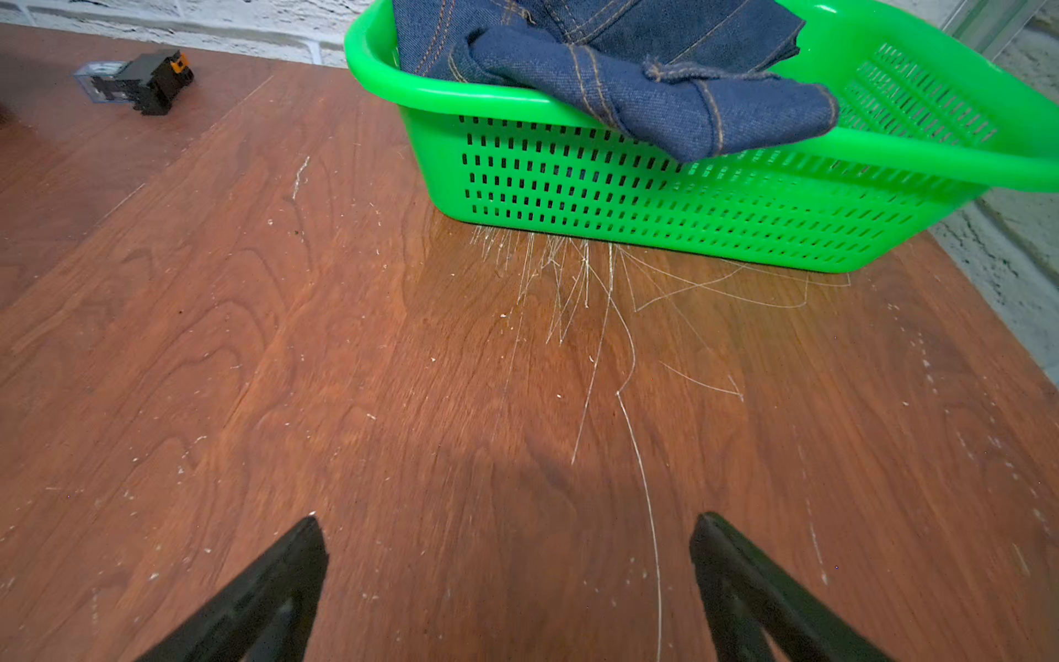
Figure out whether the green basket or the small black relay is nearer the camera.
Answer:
the green basket
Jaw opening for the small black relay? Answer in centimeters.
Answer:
4.7 centimetres
